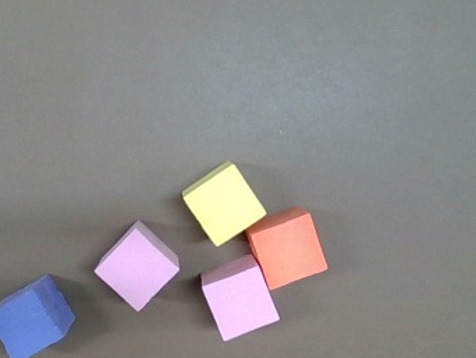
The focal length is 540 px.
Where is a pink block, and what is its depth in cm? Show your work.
Position in the image: (237, 293)
Opposite edges: (225, 265), (251, 330)
Size in pixels = √((251 - 225)² + (330 - 265)²) = 70 px
Real size ≈ 6.9 cm
Depth = focal length × real size / size in pixels = 540 × 6.9 / 70 = 53.2 cm
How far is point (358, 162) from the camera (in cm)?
56.9
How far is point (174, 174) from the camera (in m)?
0.571
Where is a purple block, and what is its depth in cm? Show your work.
Position in the image: (32, 318)
Opposite edges: (0, 338), (64, 300)
Size in pixels = √((64 - 0)² + (338 - 300)²) = 74 px
Real size ≈ 7.5 cm
Depth = focal length × real size / size in pixels = 540 × 7.5 / 74 = 54.7 cm
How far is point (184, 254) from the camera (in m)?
0.583
